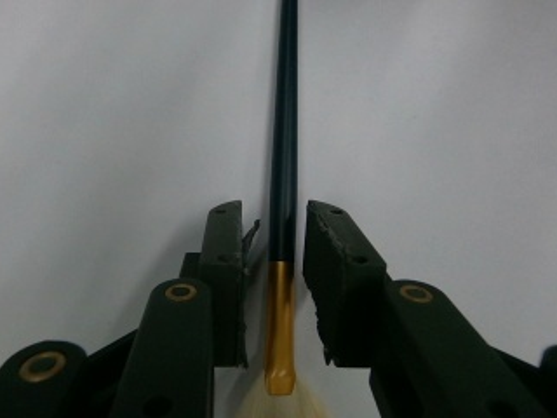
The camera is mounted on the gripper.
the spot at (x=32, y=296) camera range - 9.9 cm
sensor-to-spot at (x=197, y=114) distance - 11.8 cm
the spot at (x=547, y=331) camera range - 12.2 cm
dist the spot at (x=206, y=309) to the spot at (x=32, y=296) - 6.9 cm
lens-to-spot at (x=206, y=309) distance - 6.2 cm
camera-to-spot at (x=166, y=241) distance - 10.8 cm
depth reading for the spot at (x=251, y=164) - 11.7 cm
